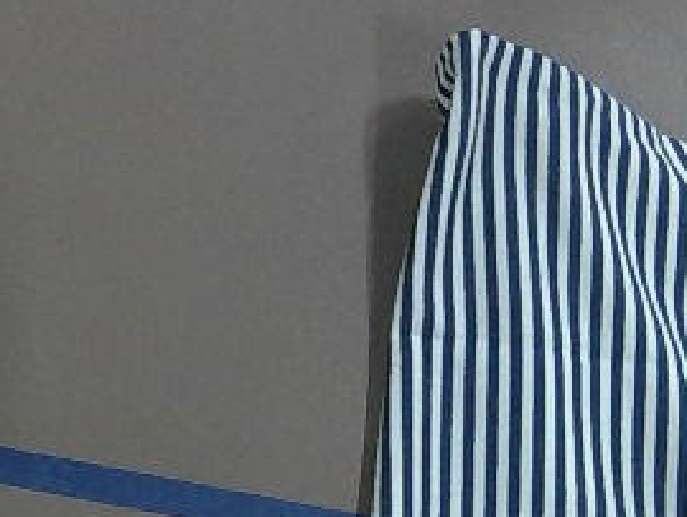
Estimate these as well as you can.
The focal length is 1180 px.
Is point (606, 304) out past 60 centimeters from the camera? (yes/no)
no
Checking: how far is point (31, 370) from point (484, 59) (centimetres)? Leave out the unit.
16.4
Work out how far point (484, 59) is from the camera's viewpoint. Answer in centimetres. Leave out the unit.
36.9
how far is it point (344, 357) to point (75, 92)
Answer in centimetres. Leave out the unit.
11.1
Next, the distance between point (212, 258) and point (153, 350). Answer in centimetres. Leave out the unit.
3.3
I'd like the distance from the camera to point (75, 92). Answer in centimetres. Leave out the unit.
34.4
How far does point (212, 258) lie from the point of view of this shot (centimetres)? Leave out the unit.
34.0
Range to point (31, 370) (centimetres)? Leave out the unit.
31.5
